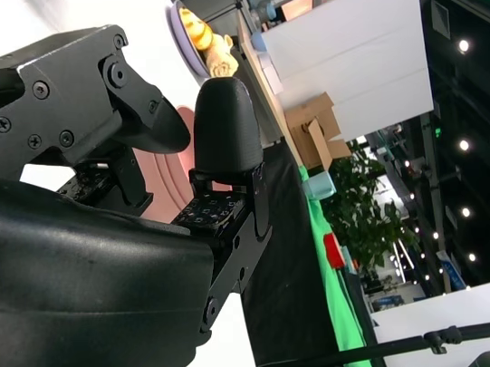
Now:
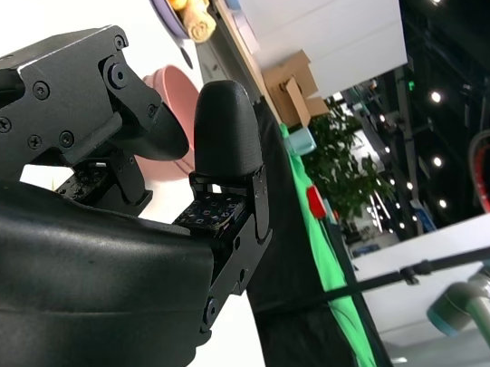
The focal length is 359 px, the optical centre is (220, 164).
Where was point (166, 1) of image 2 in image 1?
[190, 41]
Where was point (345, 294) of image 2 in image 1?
[363, 359]
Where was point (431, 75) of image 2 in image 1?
[459, 123]
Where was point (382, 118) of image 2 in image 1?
[407, 163]
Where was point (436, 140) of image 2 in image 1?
[464, 190]
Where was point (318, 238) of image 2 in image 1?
[335, 290]
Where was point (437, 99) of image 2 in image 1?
[465, 147]
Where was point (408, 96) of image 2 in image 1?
[434, 143]
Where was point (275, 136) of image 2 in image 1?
[294, 178]
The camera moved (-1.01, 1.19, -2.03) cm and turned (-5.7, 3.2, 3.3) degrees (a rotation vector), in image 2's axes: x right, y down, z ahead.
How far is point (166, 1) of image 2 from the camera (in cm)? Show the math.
In image 1: (190, 41)
Lens distortion: small
Corrected for the turn = (190, 41) rotated by (5.7, -3.2, -3.3) degrees = (160, 1)
Disparity in x = 160 - 166 = -6 px, too small to triangulate
Depth by eye ≈ 73.0 cm
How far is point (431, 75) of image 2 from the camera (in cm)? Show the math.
In image 1: (459, 123)
Lens distortion: small
Corrected for the turn = (459, 123) rotated by (5.7, -3.2, -3.3) degrees = (431, 75)
Disparity in x = 431 - 431 = 0 px, too small to triangulate
Depth by eye ≈ 442.4 cm
